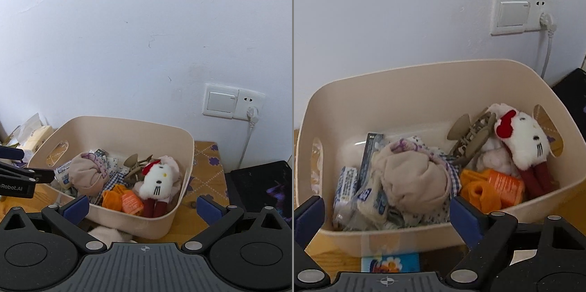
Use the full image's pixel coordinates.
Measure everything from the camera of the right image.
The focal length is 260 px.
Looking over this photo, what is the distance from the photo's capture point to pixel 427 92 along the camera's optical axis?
35.0 cm

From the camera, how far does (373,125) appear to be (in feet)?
1.19

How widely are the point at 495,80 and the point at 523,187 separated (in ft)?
0.51

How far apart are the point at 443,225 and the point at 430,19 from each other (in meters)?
0.31

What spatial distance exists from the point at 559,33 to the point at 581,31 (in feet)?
0.33

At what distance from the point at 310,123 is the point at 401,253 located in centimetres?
17.8

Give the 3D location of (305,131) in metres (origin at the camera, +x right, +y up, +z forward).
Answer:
(-0.143, 0.015, 0.251)

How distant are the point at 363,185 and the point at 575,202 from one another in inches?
11.76

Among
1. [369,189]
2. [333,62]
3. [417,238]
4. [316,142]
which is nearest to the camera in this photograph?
[417,238]

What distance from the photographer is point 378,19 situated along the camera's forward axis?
333 mm

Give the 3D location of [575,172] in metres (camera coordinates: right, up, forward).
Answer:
(0.155, -0.029, 0.263)

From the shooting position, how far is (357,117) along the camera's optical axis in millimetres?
346

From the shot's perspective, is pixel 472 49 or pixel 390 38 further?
pixel 472 49

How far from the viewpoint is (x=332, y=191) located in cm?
29.5

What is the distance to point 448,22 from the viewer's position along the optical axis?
0.39 meters

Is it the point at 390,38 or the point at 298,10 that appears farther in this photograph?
the point at 390,38

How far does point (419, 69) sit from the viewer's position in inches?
12.66

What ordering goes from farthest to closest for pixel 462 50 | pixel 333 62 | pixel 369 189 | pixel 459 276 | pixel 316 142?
pixel 462 50 > pixel 333 62 > pixel 316 142 > pixel 369 189 > pixel 459 276

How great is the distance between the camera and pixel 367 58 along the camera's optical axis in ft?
1.22

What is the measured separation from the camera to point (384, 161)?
25.7 cm

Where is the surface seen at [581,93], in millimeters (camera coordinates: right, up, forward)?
(374, 128, 592)

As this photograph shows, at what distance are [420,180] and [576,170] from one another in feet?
0.57
